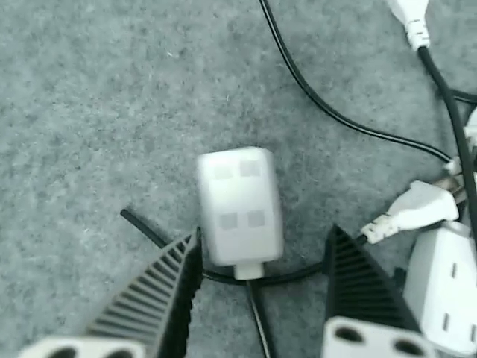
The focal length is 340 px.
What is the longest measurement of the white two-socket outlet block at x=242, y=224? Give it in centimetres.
5.9
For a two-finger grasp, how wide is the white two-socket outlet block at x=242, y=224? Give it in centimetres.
3.3
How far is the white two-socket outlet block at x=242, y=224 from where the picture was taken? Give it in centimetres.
14.1
